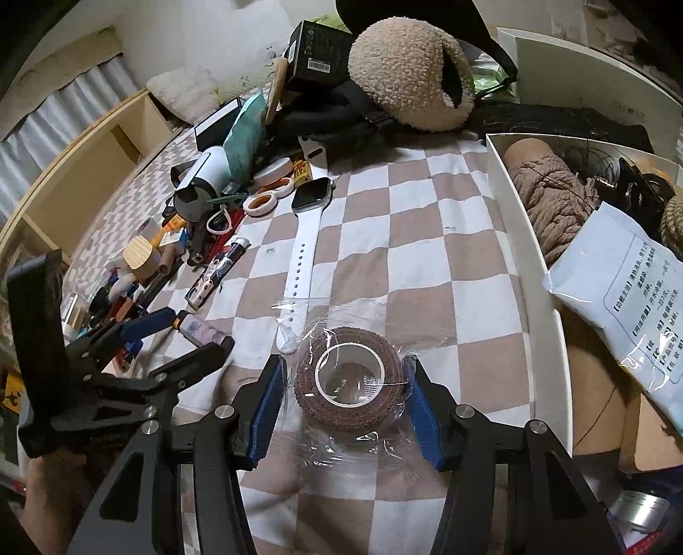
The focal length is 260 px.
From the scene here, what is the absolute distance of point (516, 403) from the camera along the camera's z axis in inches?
3.90

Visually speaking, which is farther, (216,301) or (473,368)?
(216,301)

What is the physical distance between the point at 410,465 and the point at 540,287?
0.328ft

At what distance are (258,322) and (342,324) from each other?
0.06 metres

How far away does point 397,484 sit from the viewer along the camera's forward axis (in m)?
0.10

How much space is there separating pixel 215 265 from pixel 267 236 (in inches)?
2.20

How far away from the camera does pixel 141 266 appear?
0.861 feet

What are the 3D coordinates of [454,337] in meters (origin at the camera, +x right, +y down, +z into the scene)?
(0.058, 0.022, 0.128)

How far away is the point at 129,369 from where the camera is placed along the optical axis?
0.670 feet

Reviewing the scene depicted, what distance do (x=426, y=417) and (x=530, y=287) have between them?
0.09m

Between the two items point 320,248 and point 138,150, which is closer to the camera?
point 320,248

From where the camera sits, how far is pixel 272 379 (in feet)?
0.31

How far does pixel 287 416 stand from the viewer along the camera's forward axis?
133 mm

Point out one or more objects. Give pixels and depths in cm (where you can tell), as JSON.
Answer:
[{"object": "brown tape roll", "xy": [348, 380], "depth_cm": 10.9}, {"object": "white packet", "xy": [619, 299]}, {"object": "white container", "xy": [525, 256], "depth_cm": 11.4}, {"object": "lilac lighter", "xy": [205, 332], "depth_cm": 17.7}]

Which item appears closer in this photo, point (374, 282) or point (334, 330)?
point (334, 330)

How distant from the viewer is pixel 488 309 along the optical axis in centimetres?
13.0

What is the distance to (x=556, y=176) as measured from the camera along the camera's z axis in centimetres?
10.3

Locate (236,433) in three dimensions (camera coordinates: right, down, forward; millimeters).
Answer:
(-33, 43, 69)
